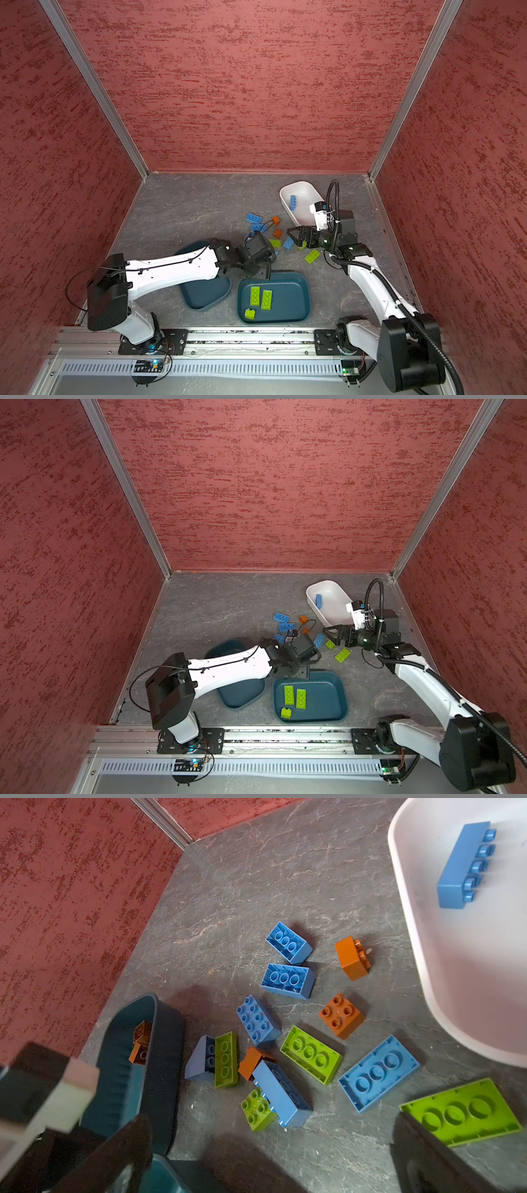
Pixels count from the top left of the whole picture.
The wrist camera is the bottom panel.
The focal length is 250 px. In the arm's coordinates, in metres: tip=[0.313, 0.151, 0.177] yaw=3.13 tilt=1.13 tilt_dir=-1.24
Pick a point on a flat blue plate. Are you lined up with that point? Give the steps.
Flat blue plate: pixel (378, 1074)
Where the gripper would land if lowered straight down: (378, 1140)
Error right in the image ≈ 0.013 m
Error up in the image ≈ 0.047 m
Image right, in the arm's axes = (cos(yaw), sin(yaw)) = (cos(3.13), sin(3.13)) = (-1.000, 0.012)
Image up, in the arm's axes = (-sin(yaw), cos(yaw)) = (-0.012, -1.000)
Move = error right · image right + error up · image up = 0.013 · (-1.000, 0.012) + 0.047 · (-0.012, -1.000) = (-0.014, -0.047) m
Target = tip + move = (0.313, 0.151) + (-0.014, -0.047) = (0.299, 0.104) m
Length of the move = √((-0.014)² + (-0.047)²) = 0.049 m
Lined up (within 0.02 m)? 0.049 ≥ 0.02, so no
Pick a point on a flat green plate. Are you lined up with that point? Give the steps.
Flat green plate: pixel (461, 1112)
Where the gripper would land if lowered straight down: (378, 1140)
Error right in the image ≈ 0.064 m
Error up in the image ≈ 0.015 m
Image right, in the arm's axes = (cos(yaw), sin(yaw)) = (cos(3.13), sin(3.13)) = (-1.000, 0.012)
Image up, in the arm's axes = (-sin(yaw), cos(yaw)) = (-0.012, -1.000)
Move = error right · image right + error up · image up = 0.064 · (-1.000, 0.012) + 0.015 · (-0.012, -1.000) = (-0.064, -0.014) m
Target = tip + move = (0.313, 0.151) + (-0.064, -0.014) = (0.249, 0.137) m
Length of the move = √((-0.064)² + (-0.014)²) = 0.066 m
Lined up (within 0.02 m)? 0.066 ≥ 0.02, so no
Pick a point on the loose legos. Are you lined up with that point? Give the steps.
Loose legos: pixel (257, 1018)
Where the gripper would land if lowered straight down: (378, 1140)
Error right in the image ≈ -0.109 m
Error up in the image ≈ 0.127 m
Image right, in the arm's axes = (cos(yaw), sin(yaw)) = (cos(3.13), sin(3.13)) = (-1.000, 0.012)
Image up, in the arm's axes = (-sin(yaw), cos(yaw)) = (-0.012, -1.000)
Move = error right · image right + error up · image up = -0.109 · (-1.000, 0.012) + 0.127 · (-0.012, -1.000) = (0.107, -0.128) m
Target = tip + move = (0.313, 0.151) + (0.107, -0.128) = (0.420, 0.023) m
Length of the move = √(0.107² + (-0.128)²) = 0.167 m
Lined up (within 0.02 m)? 0.167 ≥ 0.02, so no
